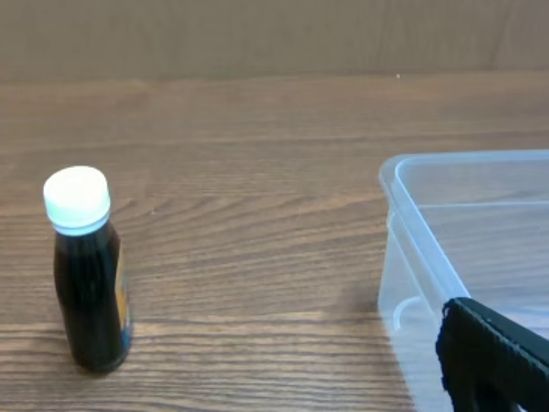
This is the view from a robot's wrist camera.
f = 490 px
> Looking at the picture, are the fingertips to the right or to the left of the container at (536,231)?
left
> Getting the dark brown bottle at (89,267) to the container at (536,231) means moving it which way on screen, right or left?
right
